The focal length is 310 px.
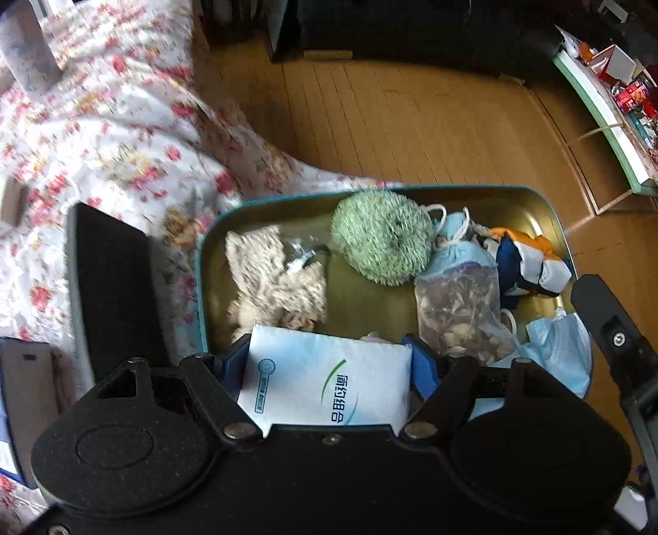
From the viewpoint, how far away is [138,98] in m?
0.213

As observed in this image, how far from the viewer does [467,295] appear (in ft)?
0.562

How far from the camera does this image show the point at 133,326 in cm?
13.6

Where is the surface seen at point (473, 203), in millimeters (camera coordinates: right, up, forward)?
(116, 53, 228)

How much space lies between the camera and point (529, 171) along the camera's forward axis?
761mm

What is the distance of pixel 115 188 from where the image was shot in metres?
0.183

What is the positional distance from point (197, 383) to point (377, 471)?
0.054 meters

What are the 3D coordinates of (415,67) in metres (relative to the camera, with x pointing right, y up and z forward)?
(0.277, 0.656, 0.820)

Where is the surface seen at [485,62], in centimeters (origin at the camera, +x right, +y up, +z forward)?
(53.7, 71.7, 79.4)

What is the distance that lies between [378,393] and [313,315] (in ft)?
0.210

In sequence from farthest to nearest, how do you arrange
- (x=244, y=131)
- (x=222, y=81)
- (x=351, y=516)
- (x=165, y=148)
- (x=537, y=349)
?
1. (x=222, y=81)
2. (x=244, y=131)
3. (x=165, y=148)
4. (x=537, y=349)
5. (x=351, y=516)

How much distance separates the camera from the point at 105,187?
0.183 metres

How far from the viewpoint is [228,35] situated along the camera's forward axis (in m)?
0.763

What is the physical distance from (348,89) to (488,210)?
0.680m

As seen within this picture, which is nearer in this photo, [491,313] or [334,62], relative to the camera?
[491,313]

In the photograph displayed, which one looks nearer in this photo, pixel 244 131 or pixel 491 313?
pixel 491 313

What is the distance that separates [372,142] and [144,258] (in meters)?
0.646

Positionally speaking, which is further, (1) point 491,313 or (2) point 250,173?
(2) point 250,173

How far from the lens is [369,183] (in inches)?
11.88

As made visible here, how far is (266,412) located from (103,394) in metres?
0.062

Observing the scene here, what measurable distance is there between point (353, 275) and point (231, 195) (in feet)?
0.345

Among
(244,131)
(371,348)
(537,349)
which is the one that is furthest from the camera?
(244,131)

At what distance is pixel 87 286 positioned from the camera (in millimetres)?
111
